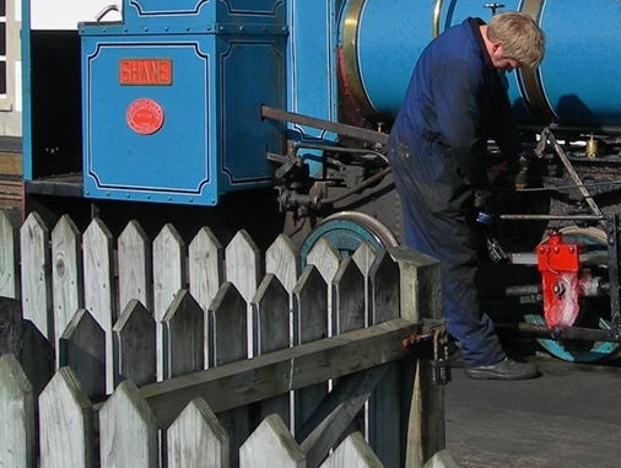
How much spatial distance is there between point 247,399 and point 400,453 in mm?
667

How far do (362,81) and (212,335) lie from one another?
181 inches

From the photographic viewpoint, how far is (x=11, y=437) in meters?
3.06

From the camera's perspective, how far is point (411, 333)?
3607 mm

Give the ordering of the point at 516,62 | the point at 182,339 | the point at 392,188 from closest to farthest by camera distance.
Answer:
1. the point at 182,339
2. the point at 516,62
3. the point at 392,188

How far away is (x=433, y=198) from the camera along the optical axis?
6502 millimetres

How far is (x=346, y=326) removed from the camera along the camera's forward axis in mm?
3514

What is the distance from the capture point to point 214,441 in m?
2.75

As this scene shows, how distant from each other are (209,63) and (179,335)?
15.0ft

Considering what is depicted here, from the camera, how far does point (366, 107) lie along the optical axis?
772 centimetres

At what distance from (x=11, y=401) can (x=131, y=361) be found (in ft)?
0.85

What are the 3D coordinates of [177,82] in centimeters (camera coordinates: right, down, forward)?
(-72, -83, 770)

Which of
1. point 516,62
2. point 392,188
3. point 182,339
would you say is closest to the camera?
point 182,339

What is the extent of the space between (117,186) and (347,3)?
169 centimetres

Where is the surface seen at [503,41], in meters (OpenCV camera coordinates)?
(0.87, -0.87, 6.25)

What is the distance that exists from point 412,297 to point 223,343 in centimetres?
62

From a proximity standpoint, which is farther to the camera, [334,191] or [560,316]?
[334,191]

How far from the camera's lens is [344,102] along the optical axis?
25.4 feet

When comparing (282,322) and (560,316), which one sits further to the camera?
(560,316)

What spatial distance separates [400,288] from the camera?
366 centimetres

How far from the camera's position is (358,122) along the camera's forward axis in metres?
7.81

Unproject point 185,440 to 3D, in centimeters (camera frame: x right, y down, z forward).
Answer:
(-24, 40, 280)

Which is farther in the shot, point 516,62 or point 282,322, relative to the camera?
point 516,62
